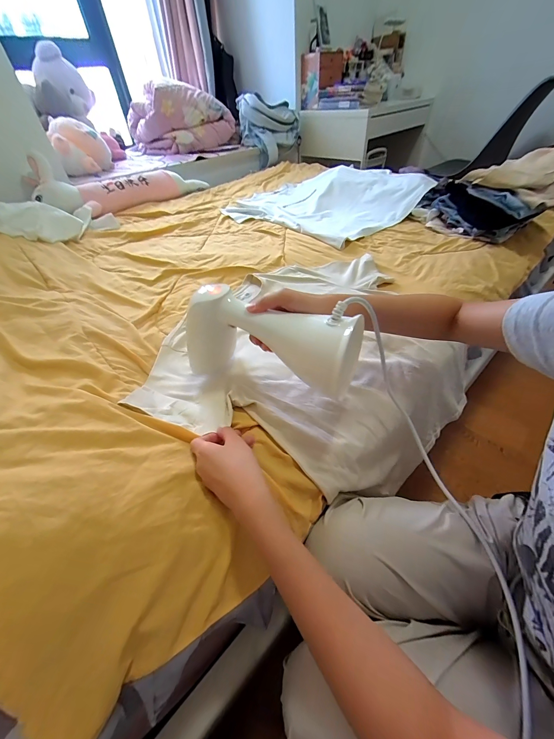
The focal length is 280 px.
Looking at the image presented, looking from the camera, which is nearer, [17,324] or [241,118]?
[17,324]

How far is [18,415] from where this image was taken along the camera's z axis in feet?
1.02

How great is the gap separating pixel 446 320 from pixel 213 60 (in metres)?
2.23

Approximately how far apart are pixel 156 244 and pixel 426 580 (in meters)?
1.07

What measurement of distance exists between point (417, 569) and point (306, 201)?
1.27 meters

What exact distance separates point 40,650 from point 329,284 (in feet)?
2.34

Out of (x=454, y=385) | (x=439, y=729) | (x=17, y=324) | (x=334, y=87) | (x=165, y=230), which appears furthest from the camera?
(x=334, y=87)

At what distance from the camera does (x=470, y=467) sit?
861 millimetres

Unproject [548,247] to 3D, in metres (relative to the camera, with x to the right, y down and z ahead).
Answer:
(0.845, -0.378, 0.867)

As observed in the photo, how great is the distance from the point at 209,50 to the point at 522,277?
214.7 centimetres

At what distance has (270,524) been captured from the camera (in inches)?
10.77

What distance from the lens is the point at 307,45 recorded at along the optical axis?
4.847 feet

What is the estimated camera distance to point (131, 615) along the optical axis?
246 millimetres

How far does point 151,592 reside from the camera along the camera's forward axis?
25.8 cm

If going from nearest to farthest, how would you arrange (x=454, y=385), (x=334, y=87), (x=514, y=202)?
(x=454, y=385), (x=514, y=202), (x=334, y=87)

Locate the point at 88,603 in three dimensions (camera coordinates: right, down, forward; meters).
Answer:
(-0.153, 0.190, 0.227)

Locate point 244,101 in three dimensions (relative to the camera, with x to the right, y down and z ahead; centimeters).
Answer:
(-17.9, -145.8, 151.7)

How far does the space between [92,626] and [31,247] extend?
915mm

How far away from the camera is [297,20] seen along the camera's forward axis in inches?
56.13

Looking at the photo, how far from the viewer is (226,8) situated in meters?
1.63

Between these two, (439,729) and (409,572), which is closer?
(439,729)

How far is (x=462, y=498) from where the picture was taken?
0.81m
